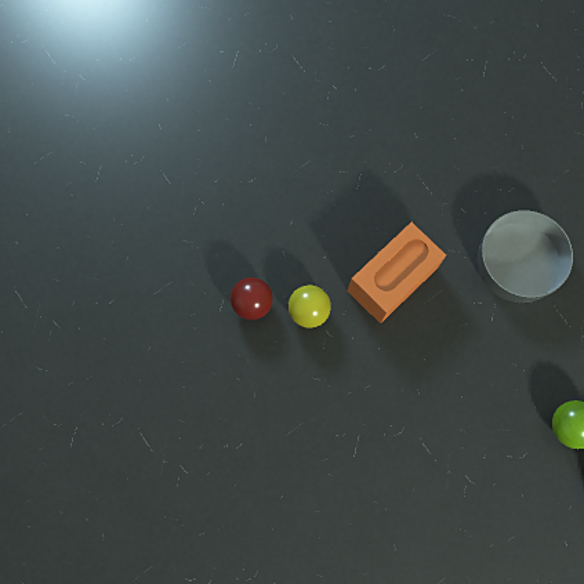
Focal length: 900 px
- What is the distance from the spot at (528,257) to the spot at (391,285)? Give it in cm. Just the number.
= 15
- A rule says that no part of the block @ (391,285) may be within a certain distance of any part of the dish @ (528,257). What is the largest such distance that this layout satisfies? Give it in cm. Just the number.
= 4
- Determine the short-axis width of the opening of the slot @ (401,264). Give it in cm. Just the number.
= 2
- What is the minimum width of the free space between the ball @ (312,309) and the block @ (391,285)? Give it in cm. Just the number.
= 2
